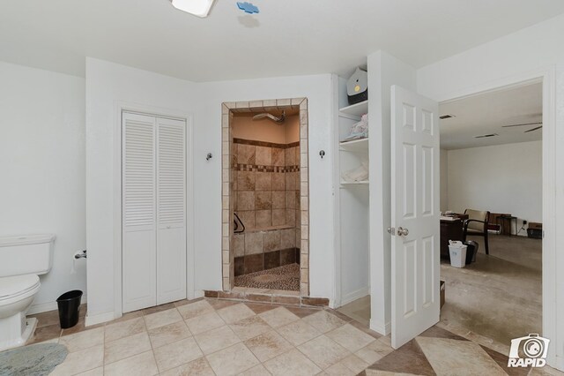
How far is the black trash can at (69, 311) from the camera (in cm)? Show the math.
Endpoints: (69, 290), (69, 328)
Real size ≈ 33.0 cm
Size in the image = 328 - 290 = 38 px
Focal length ≈ 260 px
Distance = focal length * real size / size in the image = 260 * 33.0 / 38 = 225.8 cm
